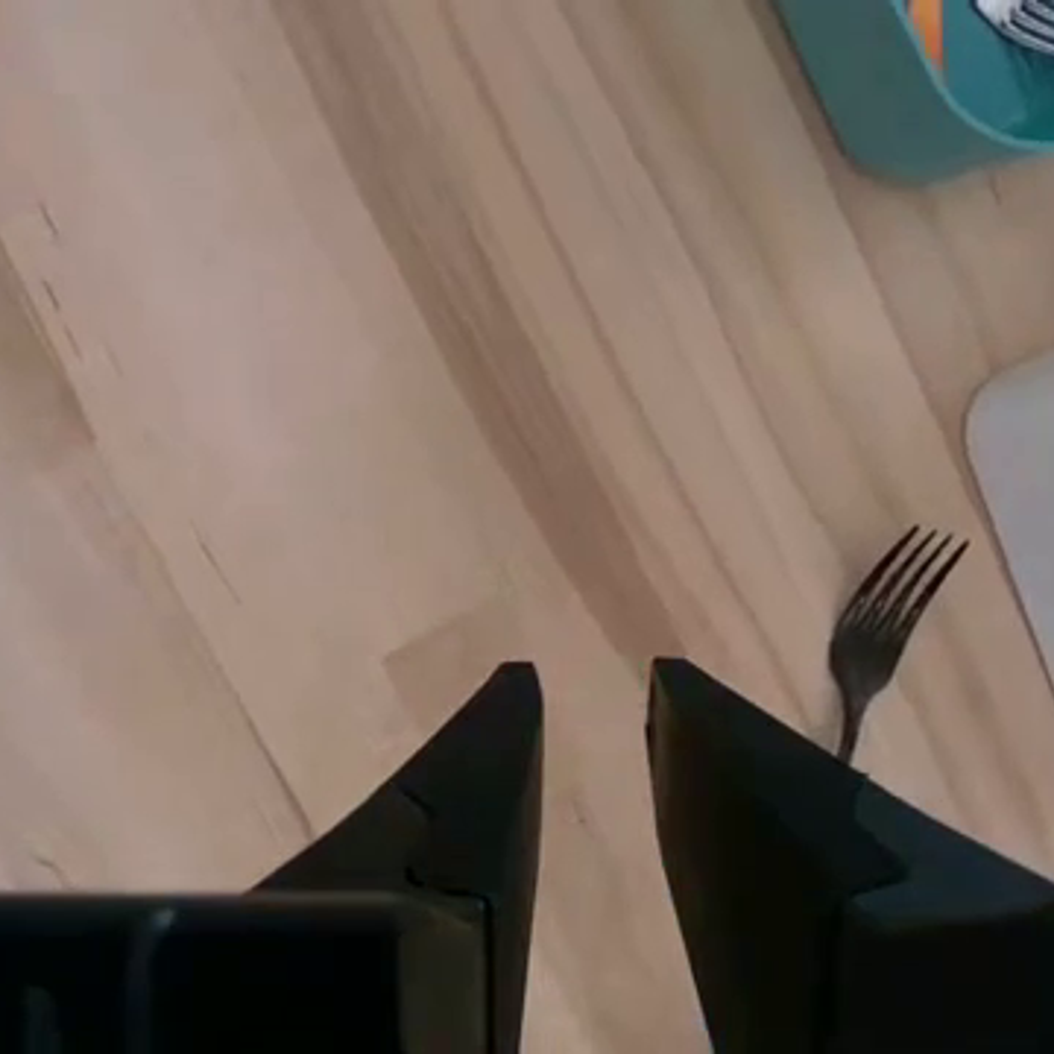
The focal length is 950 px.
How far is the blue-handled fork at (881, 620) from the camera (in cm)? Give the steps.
True span ~ 7.0 cm
Endpoints: (837, 702), (932, 527)
Span in the image = sqrt((932 - 837)**2 + (702 - 527)**2) = 199 px
Depth = focal length * true span / span in the image = 950 * 7.0 / 199 = 33.4 cm
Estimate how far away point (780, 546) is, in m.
0.328
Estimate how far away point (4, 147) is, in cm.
29.3
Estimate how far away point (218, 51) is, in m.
0.297
